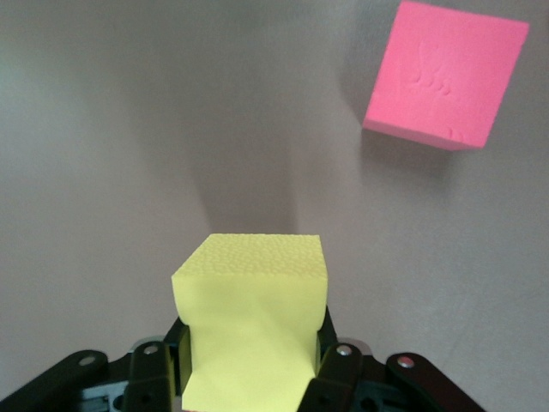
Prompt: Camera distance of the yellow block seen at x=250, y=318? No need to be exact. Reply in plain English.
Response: The image puts the yellow block seen at x=250, y=318 at a depth of 0.13 m.

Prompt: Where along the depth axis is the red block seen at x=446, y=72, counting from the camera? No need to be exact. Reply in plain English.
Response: The distance between the lens and the red block seen at x=446, y=72 is 0.17 m.

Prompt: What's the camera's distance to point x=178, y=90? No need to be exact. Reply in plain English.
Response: Point x=178, y=90 has a depth from the camera of 0.26 m.

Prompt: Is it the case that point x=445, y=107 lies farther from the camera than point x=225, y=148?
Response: No

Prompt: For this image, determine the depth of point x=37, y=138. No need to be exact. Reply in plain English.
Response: Point x=37, y=138 is at a depth of 0.29 m.

